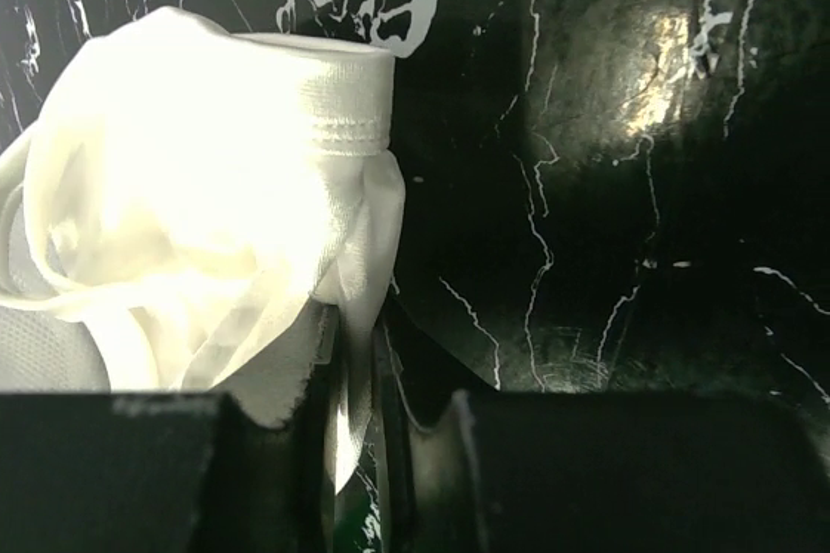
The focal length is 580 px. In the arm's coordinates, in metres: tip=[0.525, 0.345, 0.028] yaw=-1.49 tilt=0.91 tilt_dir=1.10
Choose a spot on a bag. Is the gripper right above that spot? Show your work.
Bag: at (203, 178)
Going straight down, the gripper lands at: (392, 271)
Offset right in the image ≈ -0.034 m
Offset up in the image ≈ 0.027 m
Image right, in the arm's axes = (cos(yaw), sin(yaw)) = (cos(-1.49), sin(-1.49)) = (0.081, -0.997)
Image up, in the arm's axes = (-sin(yaw), cos(yaw)) = (0.997, 0.081)
Move = offset right * image right + offset up * image up = -0.034 * (0.081, -0.997) + 0.027 * (0.997, 0.081) = (0.024, 0.036) m
Target = tip + move = (0.525, 0.345) + (0.024, 0.036) = (0.549, 0.381) m
Distance to move = sqrt(0.024^2 + 0.036^2) = 0.043 m
Lined up (within 0.02 m)? 0.043 >= 0.02, so no
